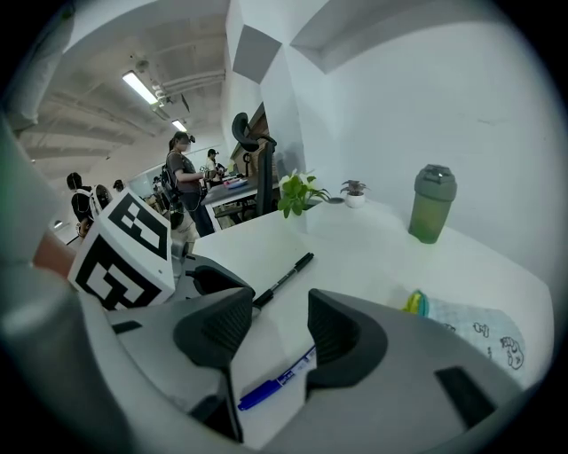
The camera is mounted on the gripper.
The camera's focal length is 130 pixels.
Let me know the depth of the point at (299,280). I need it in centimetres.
about 21.0 centimetres
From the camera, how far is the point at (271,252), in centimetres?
about 28.9 centimetres
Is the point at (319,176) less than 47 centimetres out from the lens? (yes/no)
no
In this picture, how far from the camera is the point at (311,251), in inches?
about 10.6 inches
